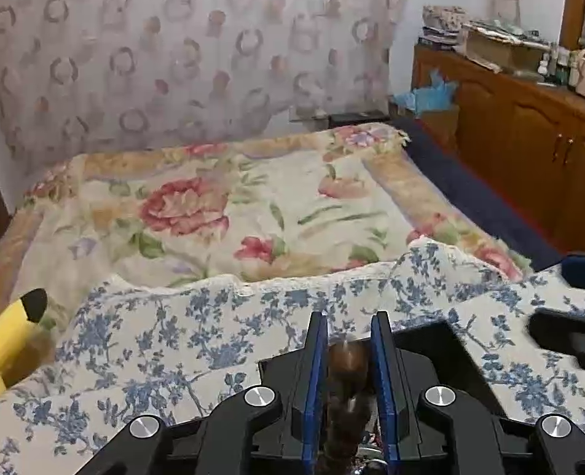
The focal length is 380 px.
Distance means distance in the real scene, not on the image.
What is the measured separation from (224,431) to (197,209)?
95.8cm

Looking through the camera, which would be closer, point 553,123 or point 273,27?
point 553,123

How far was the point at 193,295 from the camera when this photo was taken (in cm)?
65.6

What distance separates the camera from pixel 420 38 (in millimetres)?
1933

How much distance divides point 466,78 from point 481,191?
94.6 cm

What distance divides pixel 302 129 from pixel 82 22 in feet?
4.495

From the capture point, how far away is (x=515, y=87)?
4.360 feet

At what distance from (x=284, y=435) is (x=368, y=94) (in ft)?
7.117

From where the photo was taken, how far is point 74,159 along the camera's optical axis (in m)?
1.131

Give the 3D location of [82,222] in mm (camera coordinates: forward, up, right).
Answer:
(920, 38, -580)

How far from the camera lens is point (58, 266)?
76.0 centimetres

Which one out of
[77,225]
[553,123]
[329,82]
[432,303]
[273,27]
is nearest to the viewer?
[432,303]

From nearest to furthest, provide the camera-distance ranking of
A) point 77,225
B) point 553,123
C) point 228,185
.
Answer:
point 77,225 < point 228,185 < point 553,123

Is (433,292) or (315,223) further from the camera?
(315,223)

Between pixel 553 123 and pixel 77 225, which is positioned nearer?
pixel 77 225

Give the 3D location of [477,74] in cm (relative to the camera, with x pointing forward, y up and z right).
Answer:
(152.9, 78.7, 86.3)

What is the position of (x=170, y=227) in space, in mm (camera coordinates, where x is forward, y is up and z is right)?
(925, 25, -310)

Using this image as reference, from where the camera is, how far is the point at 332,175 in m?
1.115

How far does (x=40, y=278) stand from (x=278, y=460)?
864mm

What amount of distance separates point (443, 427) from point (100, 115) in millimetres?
2050

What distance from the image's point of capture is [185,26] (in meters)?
1.592

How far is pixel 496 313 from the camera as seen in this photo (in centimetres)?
30.4

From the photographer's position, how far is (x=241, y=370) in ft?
0.917
